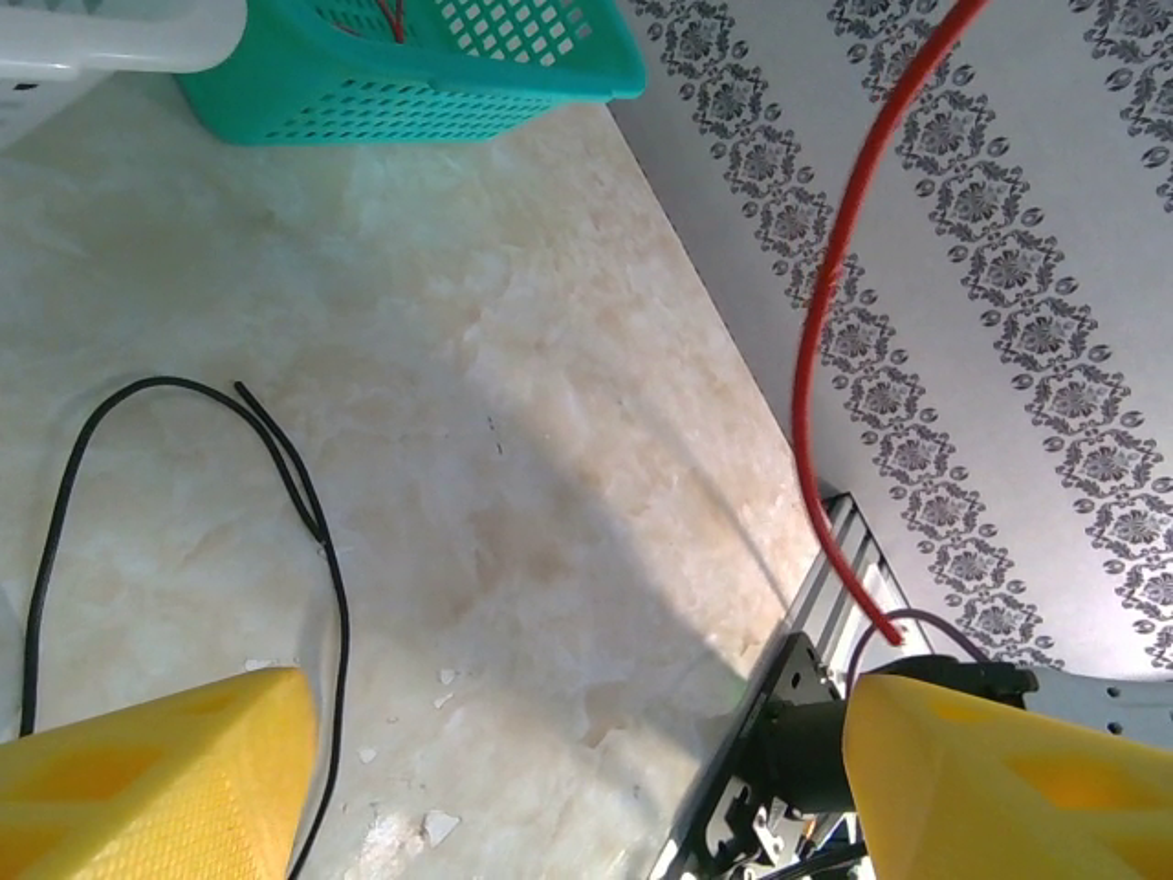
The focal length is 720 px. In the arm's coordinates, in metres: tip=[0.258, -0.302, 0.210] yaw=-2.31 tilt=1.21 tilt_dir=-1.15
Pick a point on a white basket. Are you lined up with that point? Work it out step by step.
White basket: at (63, 46)
Where the gripper would land, going straight down: (96, 811)
Error right in the image ≈ -0.089 m
Error up in the image ≈ 0.147 m
Image right, in the arm's axes = (cos(yaw), sin(yaw)) = (cos(-2.31), sin(-2.31)) = (-0.674, -0.739)
Image up, in the arm's axes = (-sin(yaw), cos(yaw)) = (0.739, -0.674)
Move = error right * image right + error up * image up = -0.089 * (-0.674, -0.739) + 0.147 * (0.739, -0.674) = (0.169, -0.033) m
Goal = tip + move = (0.258, -0.302) + (0.169, -0.033) = (0.427, -0.335) m
Distance to move = sqrt(0.169^2 + (-0.033)^2) = 0.172 m
Lined up (within 0.02 m)? 0.172 >= 0.02, so no
